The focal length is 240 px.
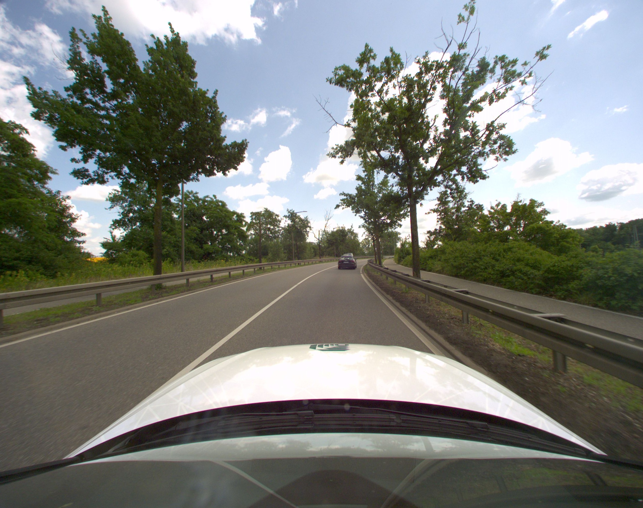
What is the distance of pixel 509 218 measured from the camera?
13.0 m

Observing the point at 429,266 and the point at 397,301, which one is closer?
the point at 397,301

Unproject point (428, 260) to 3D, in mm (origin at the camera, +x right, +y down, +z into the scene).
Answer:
(7409, 532, 17434)

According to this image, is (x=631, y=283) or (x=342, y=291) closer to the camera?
(x=631, y=283)

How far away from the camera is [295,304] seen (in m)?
7.31

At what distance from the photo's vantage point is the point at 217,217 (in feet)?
128

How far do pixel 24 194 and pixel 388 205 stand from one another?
23.7m

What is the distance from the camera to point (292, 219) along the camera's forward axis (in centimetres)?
3387

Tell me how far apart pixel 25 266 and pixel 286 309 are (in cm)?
1829

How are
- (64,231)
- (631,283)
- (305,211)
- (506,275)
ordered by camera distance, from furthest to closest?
(305,211) → (64,231) → (506,275) → (631,283)

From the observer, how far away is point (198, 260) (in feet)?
110

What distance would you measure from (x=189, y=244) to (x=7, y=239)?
15.6 meters

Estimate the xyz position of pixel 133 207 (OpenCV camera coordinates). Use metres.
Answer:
(-19.90, -4.58, 24.89)

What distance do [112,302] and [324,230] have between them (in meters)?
39.4

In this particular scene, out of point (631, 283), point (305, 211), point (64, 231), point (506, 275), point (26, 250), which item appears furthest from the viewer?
point (305, 211)

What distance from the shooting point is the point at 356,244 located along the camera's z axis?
77274 millimetres

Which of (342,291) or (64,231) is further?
(64,231)

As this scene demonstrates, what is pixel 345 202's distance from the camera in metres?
23.1

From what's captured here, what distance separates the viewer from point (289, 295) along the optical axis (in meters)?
8.90

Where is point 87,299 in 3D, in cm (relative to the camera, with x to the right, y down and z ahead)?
(-829, 162, 838)

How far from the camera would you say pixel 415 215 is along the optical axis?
964 cm

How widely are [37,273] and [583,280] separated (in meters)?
25.1

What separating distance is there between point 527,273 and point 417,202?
14.2ft
